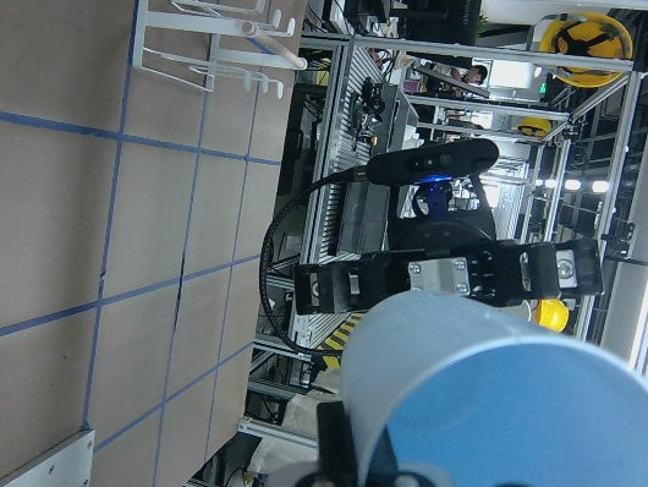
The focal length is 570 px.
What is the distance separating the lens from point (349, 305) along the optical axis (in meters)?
0.296

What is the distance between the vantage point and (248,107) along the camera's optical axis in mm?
1184

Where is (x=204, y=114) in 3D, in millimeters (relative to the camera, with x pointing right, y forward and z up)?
(-213, 1002, 231)

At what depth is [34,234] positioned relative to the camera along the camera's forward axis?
65.4 cm

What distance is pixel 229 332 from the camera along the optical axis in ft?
4.341

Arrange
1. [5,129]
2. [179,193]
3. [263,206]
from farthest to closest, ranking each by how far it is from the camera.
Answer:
[263,206] → [179,193] → [5,129]

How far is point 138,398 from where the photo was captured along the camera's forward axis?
96.6 cm

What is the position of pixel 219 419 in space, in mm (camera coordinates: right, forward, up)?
(-255, 1380, -427)

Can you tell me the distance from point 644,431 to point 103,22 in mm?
737

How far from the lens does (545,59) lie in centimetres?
176.1

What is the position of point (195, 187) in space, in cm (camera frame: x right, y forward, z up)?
(-23.4, 102.0, 10.1)

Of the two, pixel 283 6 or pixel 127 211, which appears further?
pixel 283 6

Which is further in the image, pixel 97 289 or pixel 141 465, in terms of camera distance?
pixel 141 465

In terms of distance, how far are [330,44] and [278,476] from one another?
2021 millimetres

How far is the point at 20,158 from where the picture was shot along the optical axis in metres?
0.609

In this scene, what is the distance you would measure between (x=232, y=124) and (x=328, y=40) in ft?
3.301

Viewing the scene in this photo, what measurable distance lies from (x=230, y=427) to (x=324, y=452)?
4.663ft

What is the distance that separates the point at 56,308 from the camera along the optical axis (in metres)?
0.715

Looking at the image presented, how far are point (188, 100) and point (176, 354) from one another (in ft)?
1.556

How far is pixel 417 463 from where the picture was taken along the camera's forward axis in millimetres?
188

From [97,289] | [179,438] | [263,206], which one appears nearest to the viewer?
[97,289]

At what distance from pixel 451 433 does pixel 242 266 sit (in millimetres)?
1160
